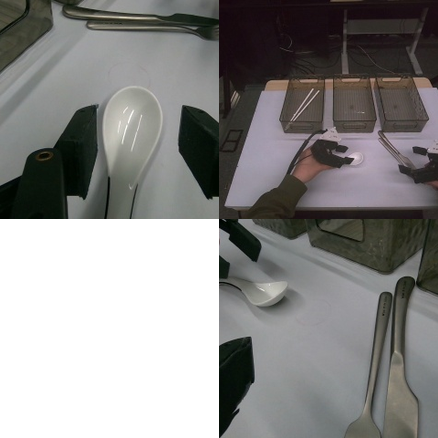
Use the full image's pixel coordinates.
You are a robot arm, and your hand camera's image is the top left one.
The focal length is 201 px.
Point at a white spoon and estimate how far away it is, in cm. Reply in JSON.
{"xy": [133, 126], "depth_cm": 15.9}
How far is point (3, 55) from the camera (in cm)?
15.6
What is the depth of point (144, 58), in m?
0.203
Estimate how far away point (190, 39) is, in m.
0.234
